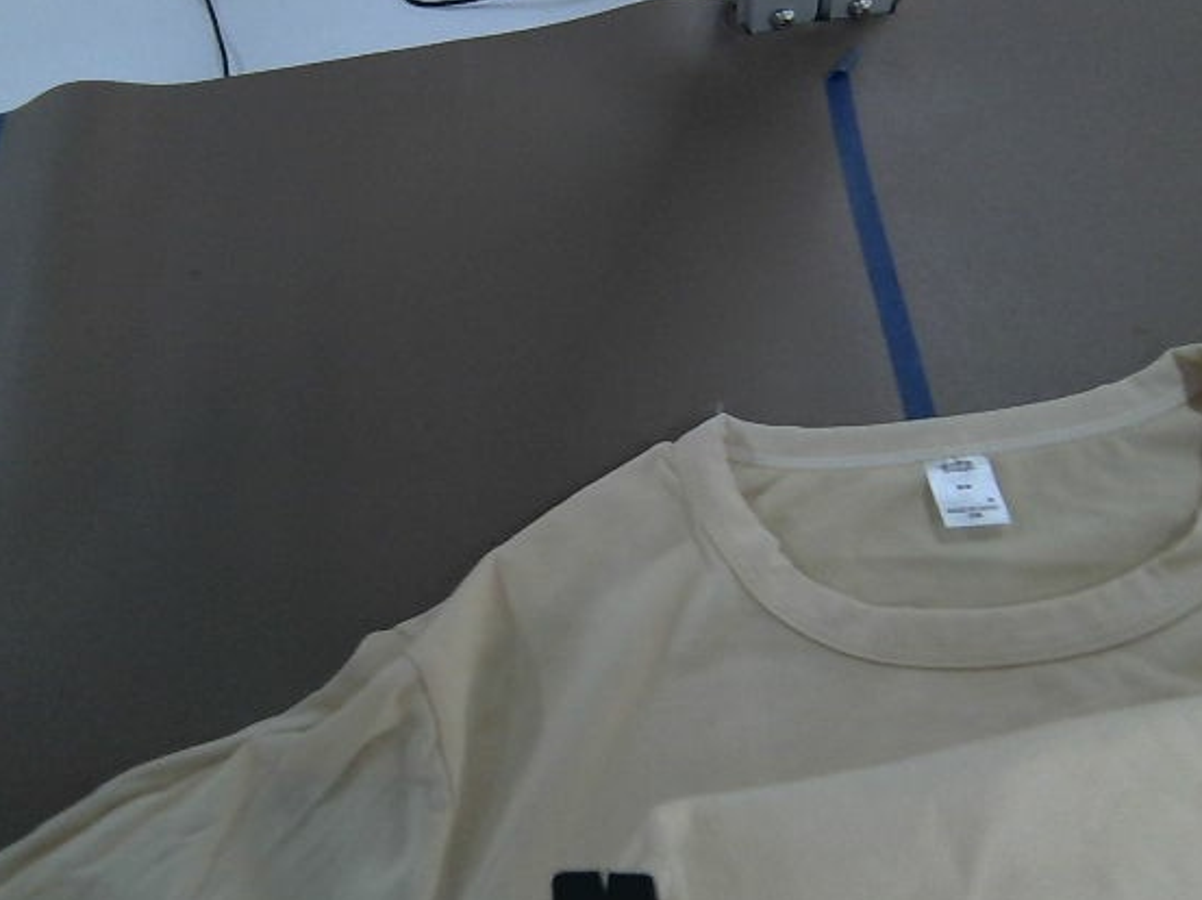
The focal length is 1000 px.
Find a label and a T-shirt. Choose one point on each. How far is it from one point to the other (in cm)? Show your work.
Label: at (966, 490), depth: about 32.8 cm
T-shirt: at (744, 646), depth: about 31.8 cm
Offset in the image plane: about 8.9 cm
Depth offset = 32.8 - 31.8 = 1.0 cm
Straight-line distance = sqrt(offset in the image plane^2 + depth offset^2) = sqrt(8.9^2 + 1.0^2) = 9.0 cm
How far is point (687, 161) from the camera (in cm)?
41.6
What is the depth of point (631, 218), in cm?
40.7
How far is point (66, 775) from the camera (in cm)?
33.6
